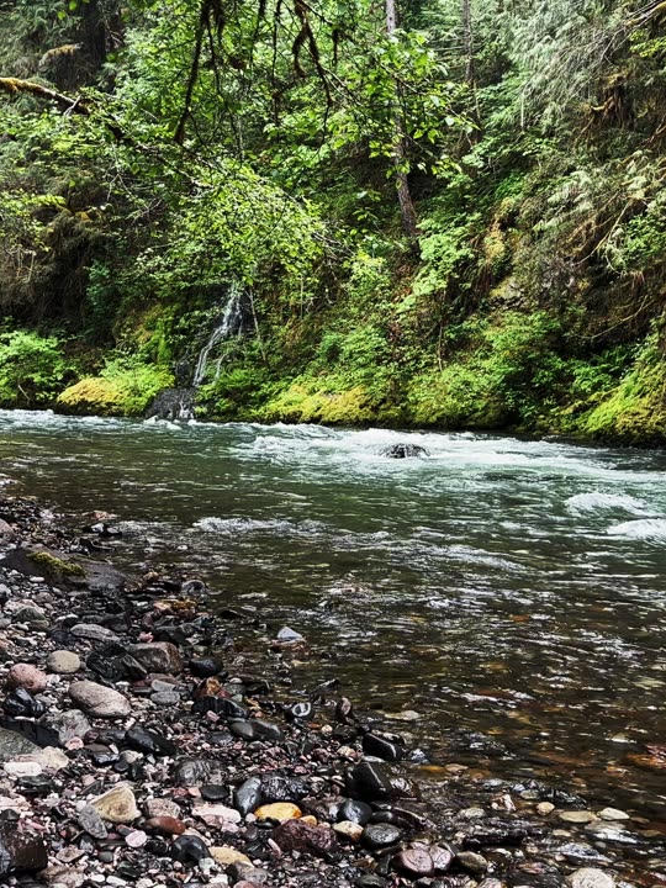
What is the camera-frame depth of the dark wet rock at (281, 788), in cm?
303.1
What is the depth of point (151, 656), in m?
4.227
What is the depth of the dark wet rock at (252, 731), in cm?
350.3
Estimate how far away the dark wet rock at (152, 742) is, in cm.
324.4
